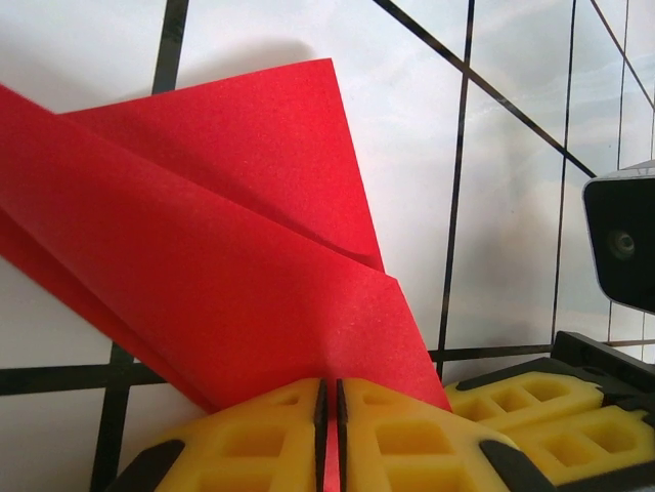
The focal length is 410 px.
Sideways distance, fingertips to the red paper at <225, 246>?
Best guess: 0.020 m to the left.

